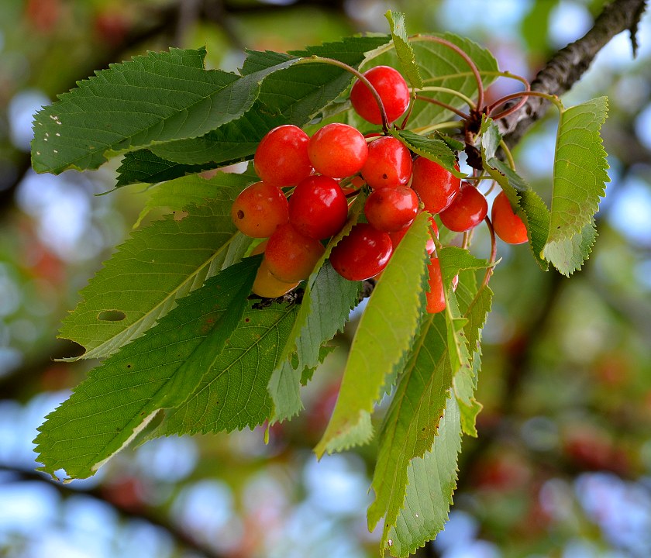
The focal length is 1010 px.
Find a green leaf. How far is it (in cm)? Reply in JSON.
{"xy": [139, 109], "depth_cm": 31.4}
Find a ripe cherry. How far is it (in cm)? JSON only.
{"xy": [318, 207], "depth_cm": 30.8}
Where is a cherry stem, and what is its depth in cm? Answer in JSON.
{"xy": [359, 77], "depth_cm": 33.1}
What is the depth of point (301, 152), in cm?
31.8
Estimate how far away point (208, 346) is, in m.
0.326
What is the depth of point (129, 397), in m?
0.329
